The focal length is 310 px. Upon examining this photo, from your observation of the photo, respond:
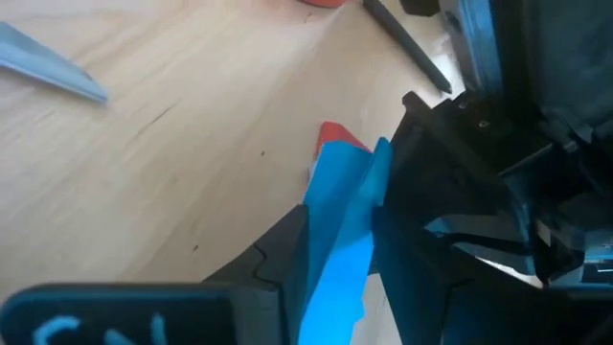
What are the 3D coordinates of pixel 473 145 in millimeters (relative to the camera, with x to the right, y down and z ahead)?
(69, -11, 126)

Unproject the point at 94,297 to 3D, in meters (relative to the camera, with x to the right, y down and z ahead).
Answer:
(-0.023, 0.014, 0.034)

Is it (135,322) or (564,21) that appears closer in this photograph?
(135,322)

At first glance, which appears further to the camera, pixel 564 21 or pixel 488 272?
pixel 564 21

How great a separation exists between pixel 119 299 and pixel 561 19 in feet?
0.39

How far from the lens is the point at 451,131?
0.416 feet

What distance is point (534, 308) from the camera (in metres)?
0.04

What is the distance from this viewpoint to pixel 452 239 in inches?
5.81

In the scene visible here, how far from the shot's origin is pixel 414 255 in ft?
0.23

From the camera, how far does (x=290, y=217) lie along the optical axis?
0.301 feet

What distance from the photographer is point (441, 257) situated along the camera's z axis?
2.62 inches

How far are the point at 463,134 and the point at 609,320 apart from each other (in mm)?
100

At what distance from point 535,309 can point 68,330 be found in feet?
0.19

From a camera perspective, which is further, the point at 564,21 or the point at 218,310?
the point at 564,21

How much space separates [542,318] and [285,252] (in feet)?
0.16

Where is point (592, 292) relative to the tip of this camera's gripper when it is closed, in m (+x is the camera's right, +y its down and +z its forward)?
(0.021, -0.005, -0.075)

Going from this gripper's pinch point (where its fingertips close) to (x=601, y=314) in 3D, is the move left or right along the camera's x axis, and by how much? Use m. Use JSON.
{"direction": "right", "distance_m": 0.023}

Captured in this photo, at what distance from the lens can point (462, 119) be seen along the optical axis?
12.6 centimetres

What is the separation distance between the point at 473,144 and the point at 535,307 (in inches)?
3.94

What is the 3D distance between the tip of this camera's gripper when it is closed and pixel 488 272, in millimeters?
55

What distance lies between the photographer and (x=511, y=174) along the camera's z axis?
0.390 ft

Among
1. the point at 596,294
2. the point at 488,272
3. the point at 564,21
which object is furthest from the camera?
the point at 564,21

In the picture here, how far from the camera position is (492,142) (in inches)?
4.78

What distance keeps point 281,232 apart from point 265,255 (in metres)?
0.01

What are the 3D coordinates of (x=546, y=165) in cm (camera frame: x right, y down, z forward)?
(9.4, -0.2, 12.0)

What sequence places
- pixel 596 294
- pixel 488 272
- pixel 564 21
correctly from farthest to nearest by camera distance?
1. pixel 564 21
2. pixel 488 272
3. pixel 596 294
